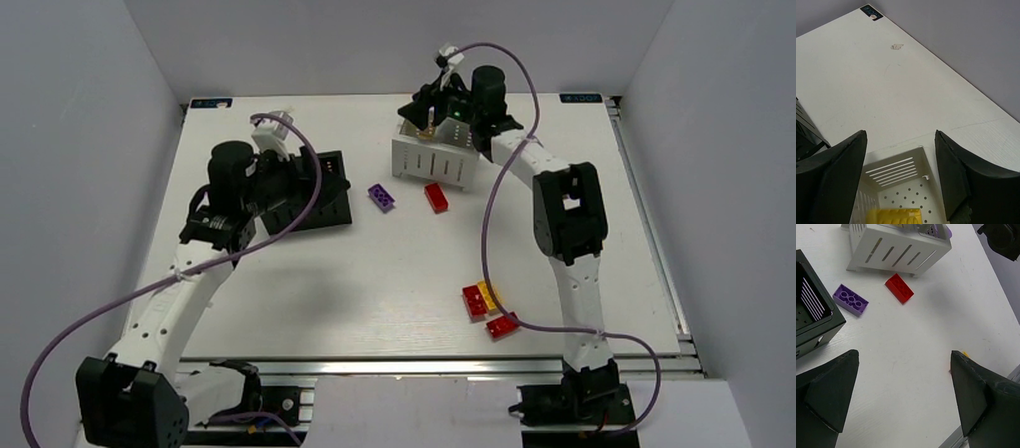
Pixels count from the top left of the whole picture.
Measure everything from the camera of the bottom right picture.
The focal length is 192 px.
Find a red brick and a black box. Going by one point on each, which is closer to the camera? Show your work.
Red brick: at (899, 288), depth ≈ 45.1 cm
Black box: at (802, 287), depth ≈ 27.2 cm
Depths: 27.2 < 45.1
Closer: black box
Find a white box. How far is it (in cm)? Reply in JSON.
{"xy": [899, 248], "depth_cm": 37.3}
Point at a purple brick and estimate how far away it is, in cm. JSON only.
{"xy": [851, 299], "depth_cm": 38.4}
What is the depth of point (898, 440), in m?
0.374
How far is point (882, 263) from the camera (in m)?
0.412
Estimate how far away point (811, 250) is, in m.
0.377
